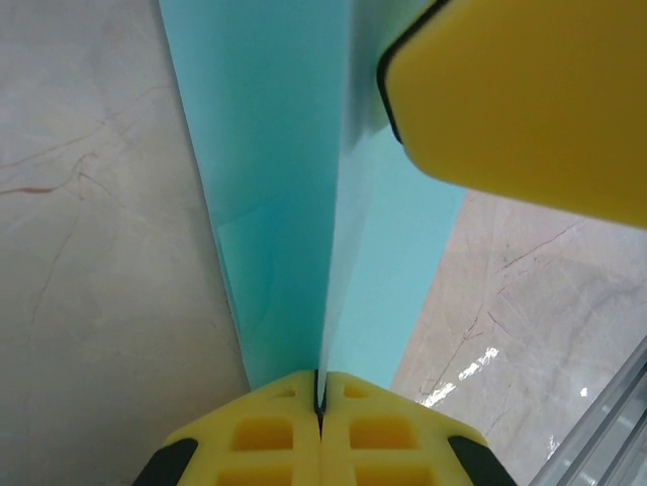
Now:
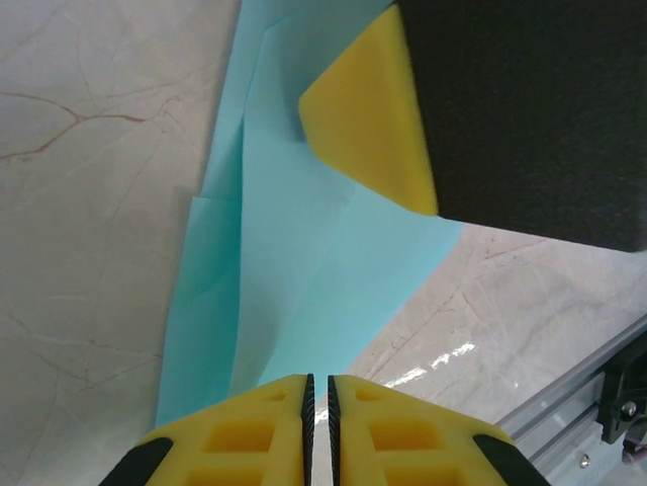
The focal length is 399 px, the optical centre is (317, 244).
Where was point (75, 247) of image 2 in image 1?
out of view
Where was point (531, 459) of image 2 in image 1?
[603, 480]
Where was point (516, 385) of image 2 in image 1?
[568, 401]
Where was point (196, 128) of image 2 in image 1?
[125, 186]
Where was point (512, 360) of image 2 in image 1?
[557, 374]
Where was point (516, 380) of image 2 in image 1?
[566, 395]
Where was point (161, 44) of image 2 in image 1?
[58, 92]
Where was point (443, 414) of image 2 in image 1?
on the gripper
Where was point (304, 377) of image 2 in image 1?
on the gripper
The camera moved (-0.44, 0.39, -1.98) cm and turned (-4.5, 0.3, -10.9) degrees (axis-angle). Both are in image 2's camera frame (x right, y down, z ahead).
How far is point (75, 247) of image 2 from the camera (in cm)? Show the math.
Match in image 1: out of view, so can't triangulate
Depth: about 8.1 cm
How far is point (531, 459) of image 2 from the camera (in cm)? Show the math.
Match in image 1: (603, 480)
Lens distortion: small
With the camera's turn undone = (603, 480) rotated by (4.5, -0.3, 10.9) degrees = (542, 485)
Parallax in y = 485 - 459 = 26 px
Pixels from centre = 485 - 244 = 241 px
Depth = (focal length * move down - pixels from centre * move ahead) / parallax = (399 * 0.39 - 241 * (-1.98)) / 26 = (155.61 - (-477.18)) / 26 = 632.79 / 26 = 24.3 cm
